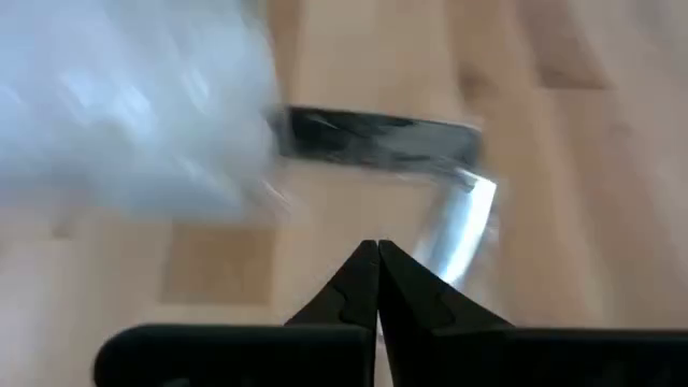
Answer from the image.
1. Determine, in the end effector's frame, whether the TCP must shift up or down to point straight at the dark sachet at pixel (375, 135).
up
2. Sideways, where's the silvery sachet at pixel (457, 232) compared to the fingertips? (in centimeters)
right by 3.7 cm
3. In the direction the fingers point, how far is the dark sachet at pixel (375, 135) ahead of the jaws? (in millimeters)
approx. 75 mm
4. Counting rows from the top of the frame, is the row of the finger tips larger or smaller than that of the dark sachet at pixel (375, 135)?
larger
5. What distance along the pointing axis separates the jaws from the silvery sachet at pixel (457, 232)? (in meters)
approx. 0.038 m
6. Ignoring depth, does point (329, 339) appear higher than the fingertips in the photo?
no
